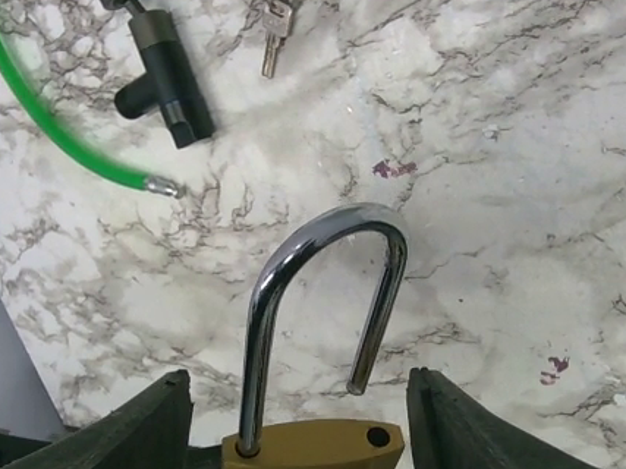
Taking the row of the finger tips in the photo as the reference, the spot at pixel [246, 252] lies above it.
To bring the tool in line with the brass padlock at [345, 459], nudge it right.
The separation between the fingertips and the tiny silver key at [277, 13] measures 22.5 cm.
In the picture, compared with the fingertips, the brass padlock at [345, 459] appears lower.
